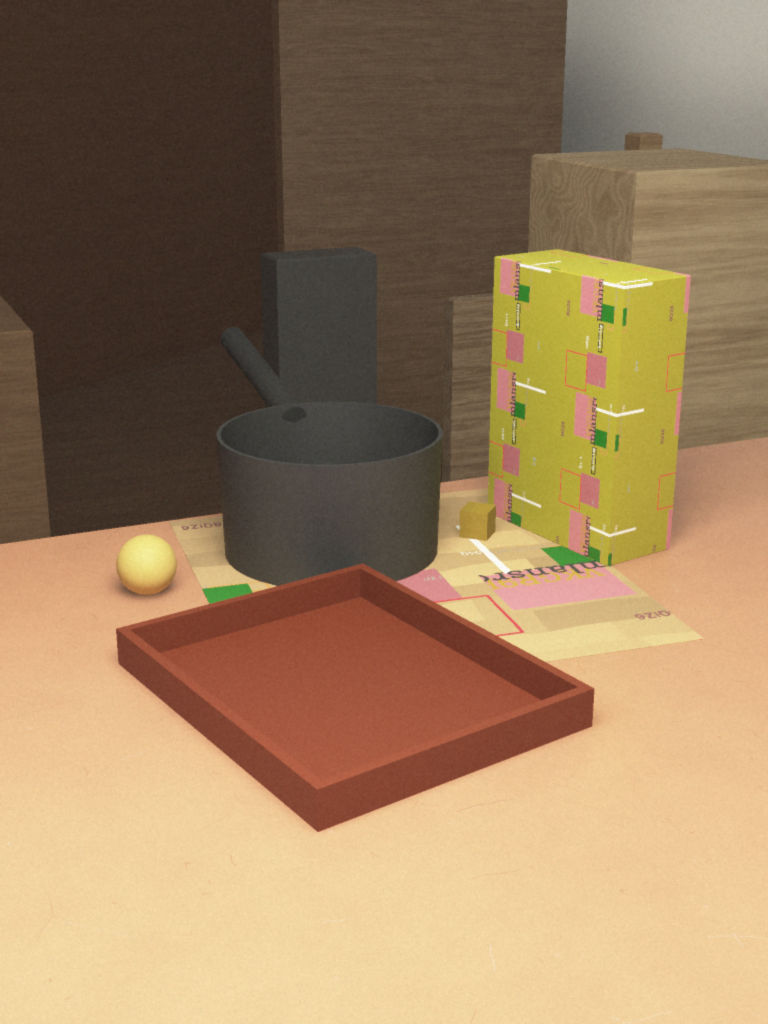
How much larger is the depth of the surface at <341, 416> than that of the tray at <351, 690>? Answer in a sentence. -> The depth of the surface at <341, 416> exceeds that of the tray at <351, 690> by 27.8 centimeters.
Depth check: which is nearer the camera, the block at <477, 521> or the surface at <350, 853>? Answer in a sentence. -> Between the block at <477, 521> and the surface at <350, 853>, the one closer to the camera is the surface at <350, 853>.
Compute the depth of the box at <586, 400> in camera coordinates. Answer in a sentence. -> Seen from the camera, the box at <586, 400> lies at a depth of 100.4 centimeters.
What's the 3D distance the tray at <351, 690> to the box at <586, 400>? Answer in a sentence. -> A string stretched from the tray at <351, 690> to the box at <586, 400> would measure 31.1 centimeters.
How far into the scene is the ball at <146, 564>, counting from the camera? Answer in a sentence. -> Measured from the camera, the ball at <146, 564> is 94.7 centimeters away.
